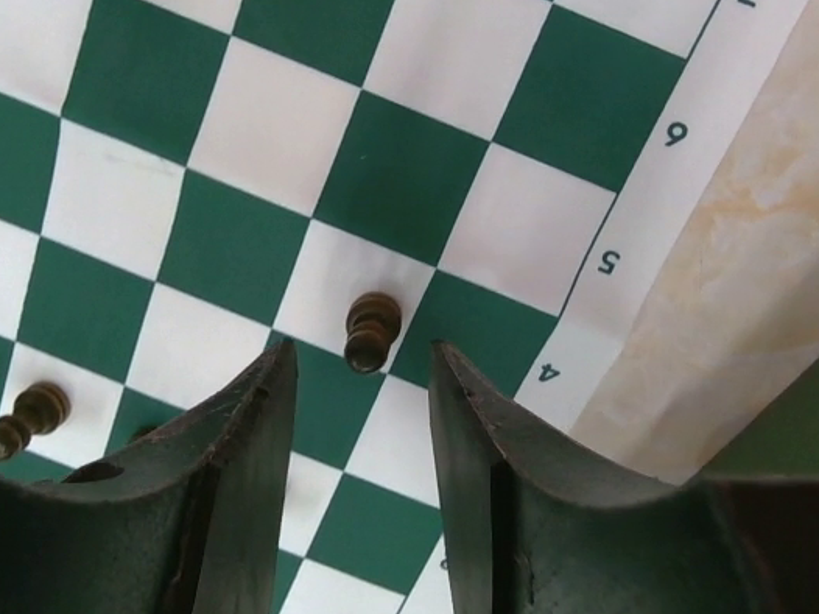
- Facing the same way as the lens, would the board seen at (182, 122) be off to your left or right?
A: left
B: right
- A
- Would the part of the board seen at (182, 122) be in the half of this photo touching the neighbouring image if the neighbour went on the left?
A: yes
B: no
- A
